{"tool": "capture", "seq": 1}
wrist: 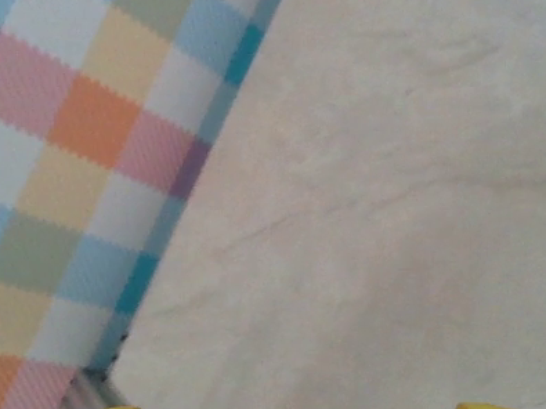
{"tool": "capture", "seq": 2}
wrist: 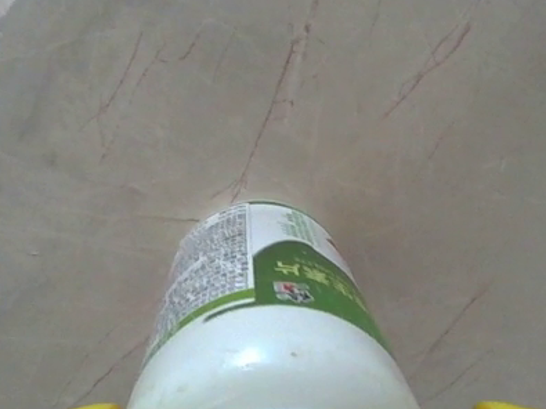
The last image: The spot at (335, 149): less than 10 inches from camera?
Yes
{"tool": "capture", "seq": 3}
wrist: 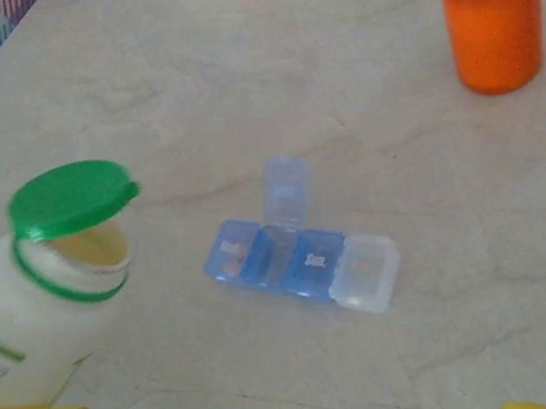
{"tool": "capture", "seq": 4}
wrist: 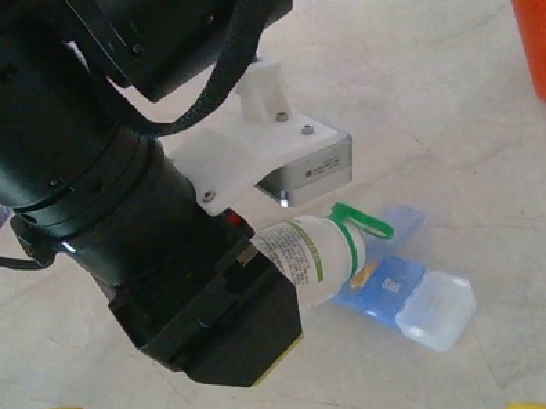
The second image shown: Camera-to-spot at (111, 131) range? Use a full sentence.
Along the camera's viewing axis, the spot at (111, 131) is 5.7 inches out.
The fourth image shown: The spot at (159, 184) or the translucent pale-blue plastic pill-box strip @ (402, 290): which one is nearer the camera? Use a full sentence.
Between the spot at (159, 184) and the translucent pale-blue plastic pill-box strip @ (402, 290), the one that comes first in depth is the spot at (159, 184).
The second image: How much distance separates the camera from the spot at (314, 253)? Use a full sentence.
The spot at (314, 253) has a depth from the camera of 4.5 inches.
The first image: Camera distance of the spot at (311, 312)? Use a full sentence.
The spot at (311, 312) is at a depth of 18.8 inches.
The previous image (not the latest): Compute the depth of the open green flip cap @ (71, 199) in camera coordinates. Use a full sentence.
Measured from the camera, the open green flip cap @ (71, 199) is 6.7 inches away.
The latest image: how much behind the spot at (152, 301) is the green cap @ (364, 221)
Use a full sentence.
Seen from the camera, the green cap @ (364, 221) lies further off than the spot at (152, 301) by about 4.1 inches.
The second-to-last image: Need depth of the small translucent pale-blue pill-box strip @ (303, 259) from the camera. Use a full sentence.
The distance from the camera to the small translucent pale-blue pill-box strip @ (303, 259) comes out to 12.1 inches.
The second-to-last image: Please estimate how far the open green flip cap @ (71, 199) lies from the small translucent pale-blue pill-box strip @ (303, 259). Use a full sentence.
The small translucent pale-blue pill-box strip @ (303, 259) lies at a distance from the open green flip cap @ (71, 199) of about 6.3 inches.
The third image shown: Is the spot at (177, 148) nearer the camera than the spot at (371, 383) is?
No
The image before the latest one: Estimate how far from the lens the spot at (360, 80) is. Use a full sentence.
The distance from the camera to the spot at (360, 80) comes out to 15.6 inches.
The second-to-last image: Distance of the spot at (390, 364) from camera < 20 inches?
Yes
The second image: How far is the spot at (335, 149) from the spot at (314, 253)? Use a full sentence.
Measured point to point, the spot at (335, 149) and the spot at (314, 253) are 1.7 inches apart.
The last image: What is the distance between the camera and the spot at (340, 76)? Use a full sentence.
The spot at (340, 76) sits 19.1 inches from the camera.
